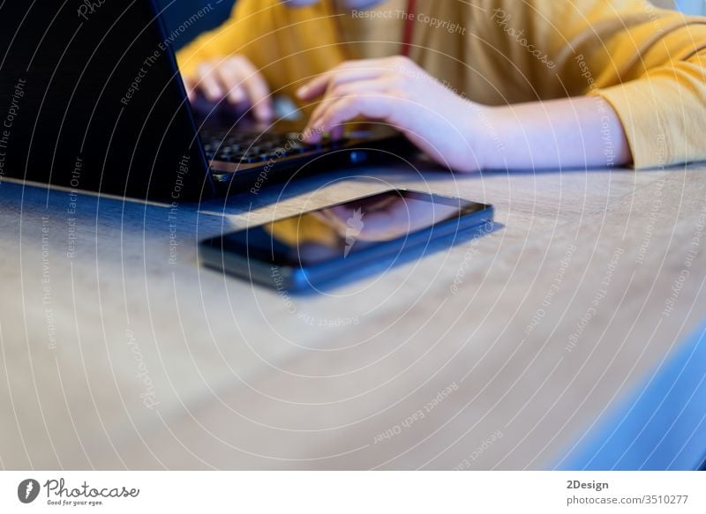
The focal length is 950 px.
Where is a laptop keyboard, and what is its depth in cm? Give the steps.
Pixel: (261, 146)
Endpoints: (205, 148), (344, 145)
Span in the image = sqrt((344 - 205)^2 + (148 - 145)^2) = 139 px
Real span ≈ 12.0 cm
Distance from the camera = focal length * real span / span in the image = 950 * 12.0 / 139 = 82.0 cm
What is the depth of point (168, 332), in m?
0.534
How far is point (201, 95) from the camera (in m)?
1.163
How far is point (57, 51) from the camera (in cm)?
68.6
